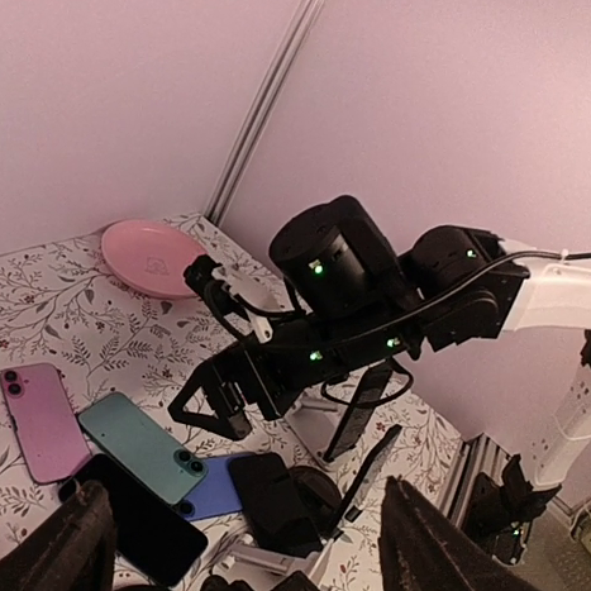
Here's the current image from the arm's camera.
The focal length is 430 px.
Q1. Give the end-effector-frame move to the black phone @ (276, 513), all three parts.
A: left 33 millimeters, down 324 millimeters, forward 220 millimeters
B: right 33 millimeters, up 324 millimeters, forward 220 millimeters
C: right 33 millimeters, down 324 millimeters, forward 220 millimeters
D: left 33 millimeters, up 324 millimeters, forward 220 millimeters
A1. C

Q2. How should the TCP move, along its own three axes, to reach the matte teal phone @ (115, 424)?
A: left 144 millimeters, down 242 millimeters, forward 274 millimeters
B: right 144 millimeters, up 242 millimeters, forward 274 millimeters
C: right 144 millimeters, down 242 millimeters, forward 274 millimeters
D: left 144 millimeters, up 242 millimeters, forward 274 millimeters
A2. A

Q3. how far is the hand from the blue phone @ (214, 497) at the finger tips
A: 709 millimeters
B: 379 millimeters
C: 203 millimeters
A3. B

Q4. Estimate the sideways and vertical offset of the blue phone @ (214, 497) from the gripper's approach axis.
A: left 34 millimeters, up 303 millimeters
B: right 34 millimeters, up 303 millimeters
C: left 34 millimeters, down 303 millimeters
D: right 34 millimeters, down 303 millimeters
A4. C

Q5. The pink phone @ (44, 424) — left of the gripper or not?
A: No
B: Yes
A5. B

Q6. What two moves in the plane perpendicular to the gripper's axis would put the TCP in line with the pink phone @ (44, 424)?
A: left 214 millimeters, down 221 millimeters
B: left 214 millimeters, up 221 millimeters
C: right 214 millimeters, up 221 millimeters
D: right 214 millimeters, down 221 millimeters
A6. A

